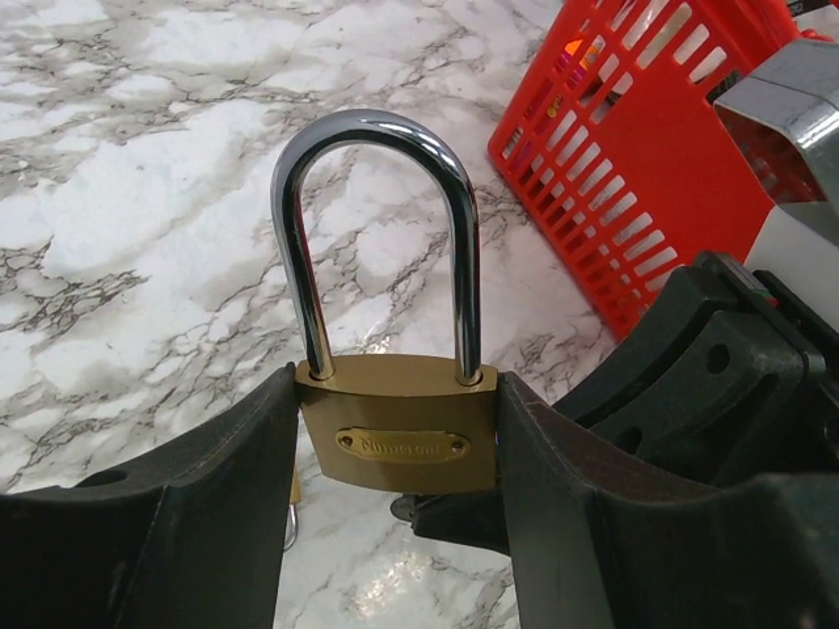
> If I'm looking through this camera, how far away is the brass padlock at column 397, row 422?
Roughly 13.7 cm
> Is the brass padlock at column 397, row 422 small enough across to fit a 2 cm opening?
No
